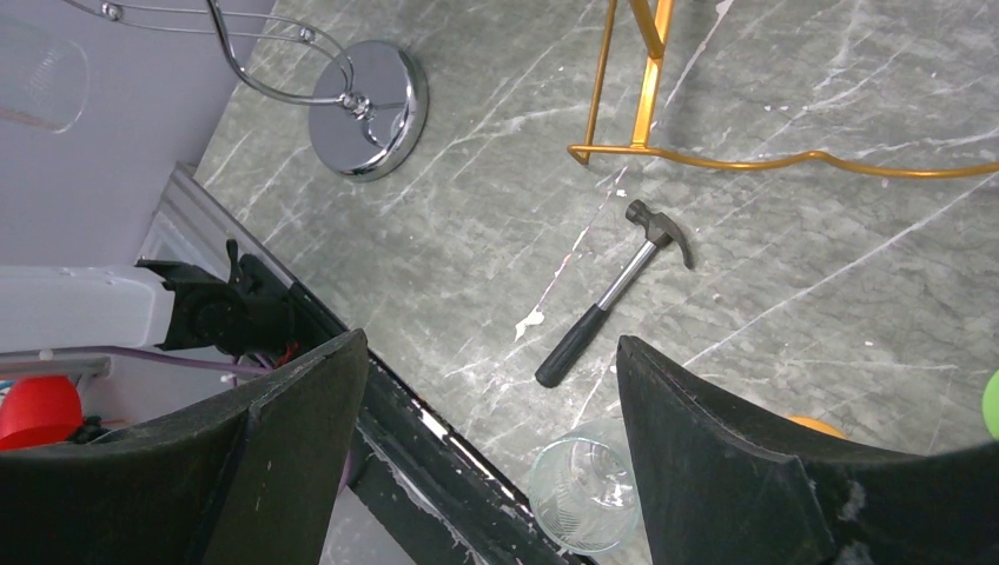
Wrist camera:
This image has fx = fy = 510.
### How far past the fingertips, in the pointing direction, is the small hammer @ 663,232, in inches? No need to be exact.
Approximately 8 inches.

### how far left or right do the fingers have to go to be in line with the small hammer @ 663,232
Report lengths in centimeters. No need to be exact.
12 centimeters right or so.

